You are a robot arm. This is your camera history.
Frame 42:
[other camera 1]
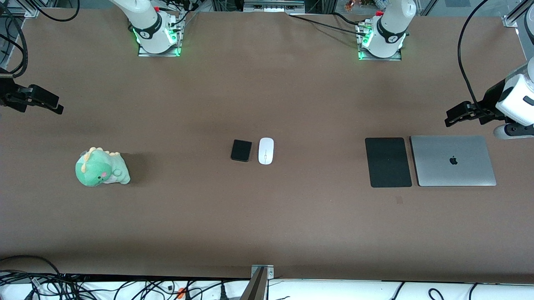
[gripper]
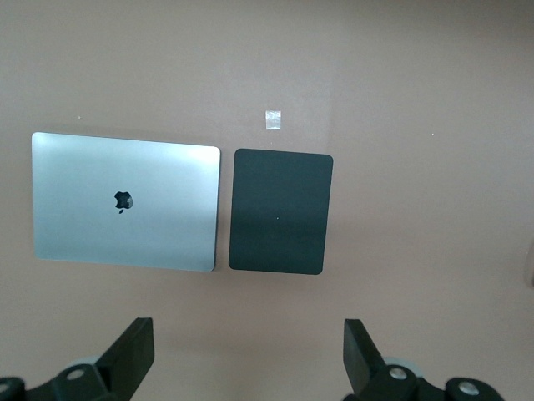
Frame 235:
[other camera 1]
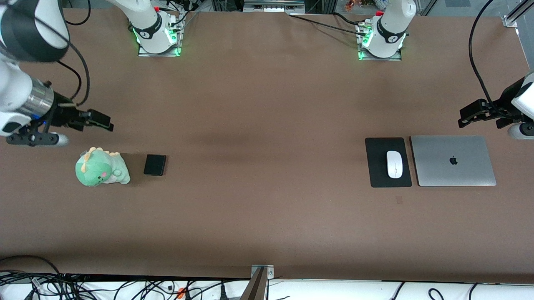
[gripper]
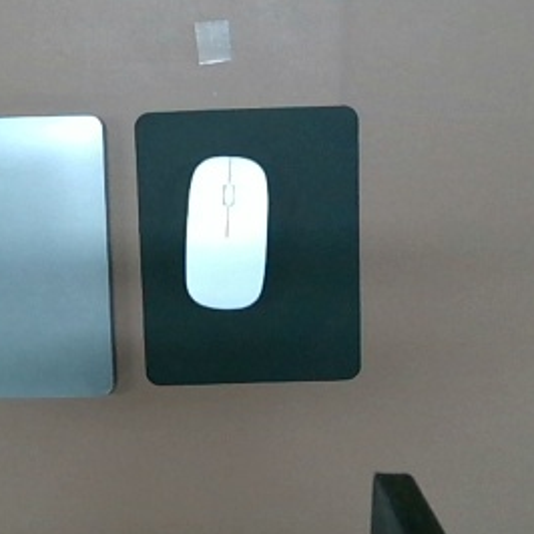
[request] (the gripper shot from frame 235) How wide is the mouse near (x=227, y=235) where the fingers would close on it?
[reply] 5.8 cm or so.
